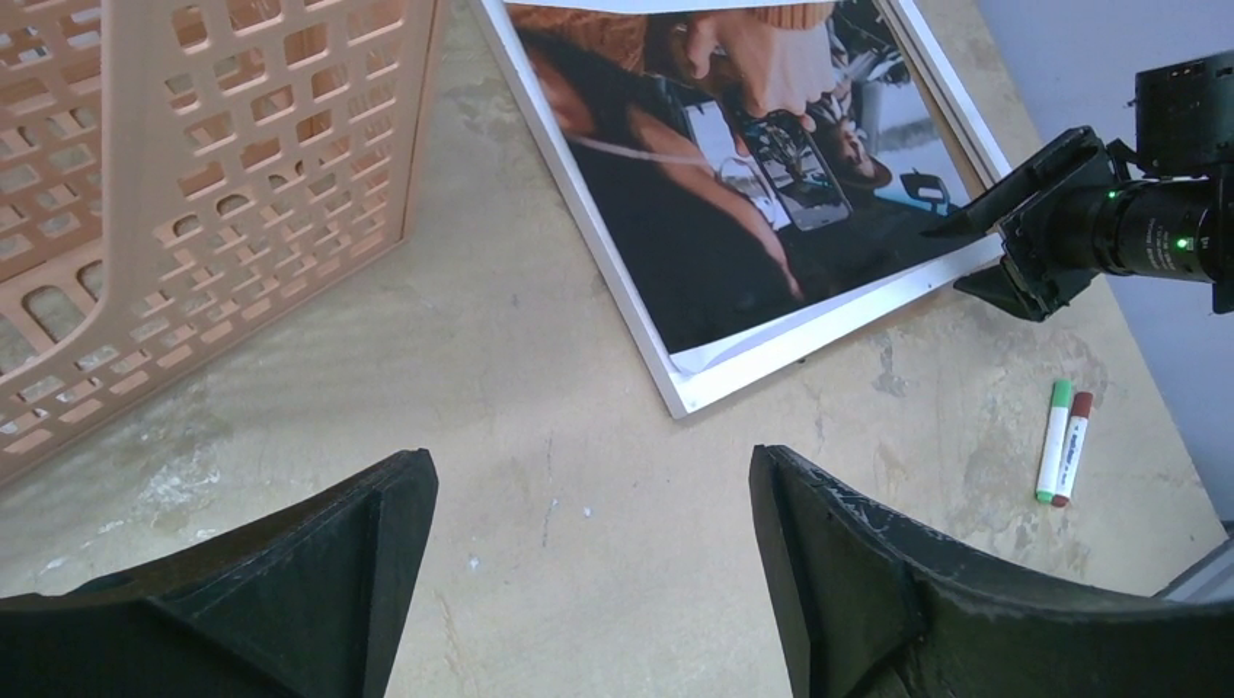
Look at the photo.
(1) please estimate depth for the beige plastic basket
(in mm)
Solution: 193 mm
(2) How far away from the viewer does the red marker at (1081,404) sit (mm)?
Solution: 566 mm
